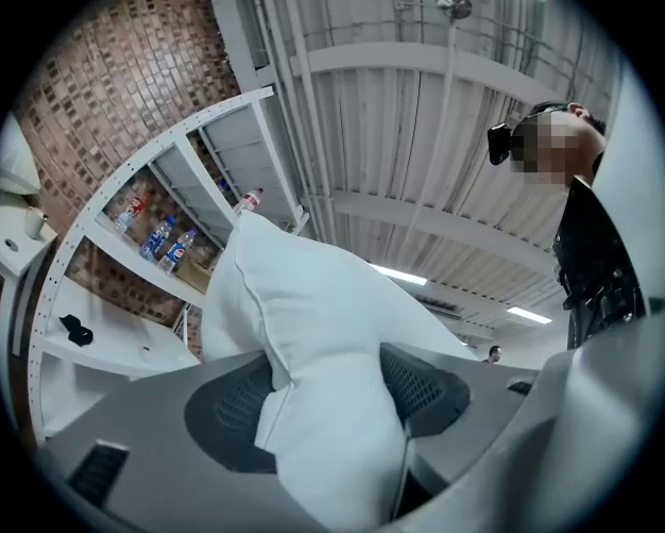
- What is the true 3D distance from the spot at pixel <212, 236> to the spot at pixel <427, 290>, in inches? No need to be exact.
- 140in
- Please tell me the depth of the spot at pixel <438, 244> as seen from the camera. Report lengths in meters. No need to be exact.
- 2.21m
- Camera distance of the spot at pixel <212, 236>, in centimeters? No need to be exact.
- 115cm
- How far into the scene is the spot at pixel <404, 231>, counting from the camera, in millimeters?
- 2331mm
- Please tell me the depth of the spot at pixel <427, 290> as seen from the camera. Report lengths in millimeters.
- 2985mm
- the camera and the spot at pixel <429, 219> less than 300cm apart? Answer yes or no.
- yes
